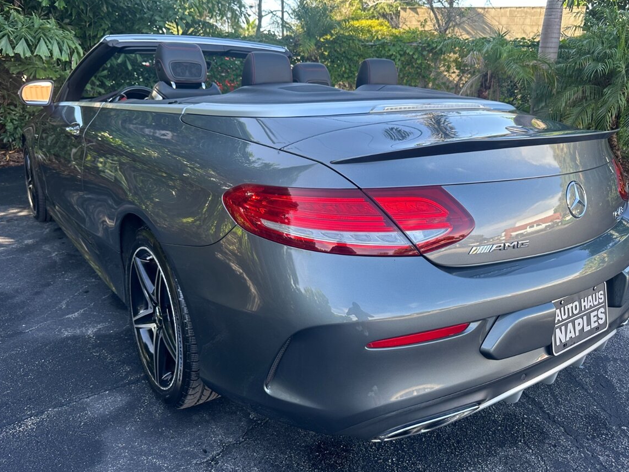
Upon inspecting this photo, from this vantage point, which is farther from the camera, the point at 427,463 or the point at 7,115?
the point at 7,115

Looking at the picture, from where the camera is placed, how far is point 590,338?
1855mm

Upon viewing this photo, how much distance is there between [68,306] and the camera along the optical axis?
323 cm

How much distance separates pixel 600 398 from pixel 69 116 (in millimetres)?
3323

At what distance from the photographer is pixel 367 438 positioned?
1552 mm

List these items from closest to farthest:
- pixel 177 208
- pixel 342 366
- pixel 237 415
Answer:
pixel 342 366 < pixel 177 208 < pixel 237 415

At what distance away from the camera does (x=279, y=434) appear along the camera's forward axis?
2.09 meters

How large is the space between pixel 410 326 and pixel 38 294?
2.87 meters

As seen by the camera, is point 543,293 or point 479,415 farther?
point 479,415

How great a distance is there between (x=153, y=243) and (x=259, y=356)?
761 millimetres

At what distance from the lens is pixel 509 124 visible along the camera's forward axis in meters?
2.00

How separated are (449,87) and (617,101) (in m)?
4.97

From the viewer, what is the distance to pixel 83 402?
2.28 metres

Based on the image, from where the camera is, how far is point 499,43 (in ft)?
26.1

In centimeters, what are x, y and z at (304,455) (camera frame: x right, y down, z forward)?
(-4, 84, 197)

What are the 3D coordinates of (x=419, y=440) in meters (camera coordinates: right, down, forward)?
(0.42, 0.82, 2.07)

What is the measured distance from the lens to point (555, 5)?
7424 millimetres

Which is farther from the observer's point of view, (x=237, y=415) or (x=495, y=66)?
(x=495, y=66)

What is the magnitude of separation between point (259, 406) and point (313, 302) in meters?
0.46

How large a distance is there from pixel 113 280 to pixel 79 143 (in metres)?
0.85

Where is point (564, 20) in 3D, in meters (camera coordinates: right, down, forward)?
(9.52, -8.21, 19.30)

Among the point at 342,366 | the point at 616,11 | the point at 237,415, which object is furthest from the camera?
the point at 616,11

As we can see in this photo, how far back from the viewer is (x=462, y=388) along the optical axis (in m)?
1.54
